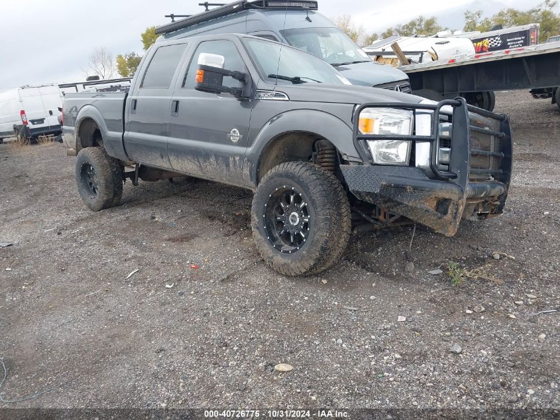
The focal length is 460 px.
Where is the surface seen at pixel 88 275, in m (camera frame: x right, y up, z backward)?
(-1.75, -0.60, -4.21)

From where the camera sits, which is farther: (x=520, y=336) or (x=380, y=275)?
(x=380, y=275)

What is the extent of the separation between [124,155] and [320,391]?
404 centimetres

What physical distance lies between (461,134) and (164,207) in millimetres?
4123

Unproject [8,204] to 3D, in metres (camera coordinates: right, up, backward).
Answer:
(-4.37, 0.09, -7.42)

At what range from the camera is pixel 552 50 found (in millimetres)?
7289

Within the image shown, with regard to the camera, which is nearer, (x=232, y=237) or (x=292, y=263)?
(x=292, y=263)

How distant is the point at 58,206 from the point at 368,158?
536 centimetres

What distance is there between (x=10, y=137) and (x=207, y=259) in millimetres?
16179

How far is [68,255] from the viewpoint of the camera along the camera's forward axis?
4.74m

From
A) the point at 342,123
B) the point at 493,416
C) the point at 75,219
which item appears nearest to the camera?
the point at 493,416

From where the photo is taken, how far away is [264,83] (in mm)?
3934

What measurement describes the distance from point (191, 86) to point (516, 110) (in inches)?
389

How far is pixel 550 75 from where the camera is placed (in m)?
7.66

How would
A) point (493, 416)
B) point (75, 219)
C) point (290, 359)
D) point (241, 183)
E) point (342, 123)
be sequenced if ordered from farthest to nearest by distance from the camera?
1. point (75, 219)
2. point (241, 183)
3. point (342, 123)
4. point (290, 359)
5. point (493, 416)

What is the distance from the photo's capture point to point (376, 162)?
324 cm

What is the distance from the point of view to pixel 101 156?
588 centimetres

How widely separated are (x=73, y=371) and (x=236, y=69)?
2816mm

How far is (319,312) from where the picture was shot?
10.7ft

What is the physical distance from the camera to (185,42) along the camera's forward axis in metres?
4.85

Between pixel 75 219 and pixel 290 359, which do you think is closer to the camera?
pixel 290 359

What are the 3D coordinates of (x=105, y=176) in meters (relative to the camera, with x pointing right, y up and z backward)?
(-2.22, 0.42, -5.83)

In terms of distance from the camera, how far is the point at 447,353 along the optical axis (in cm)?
272
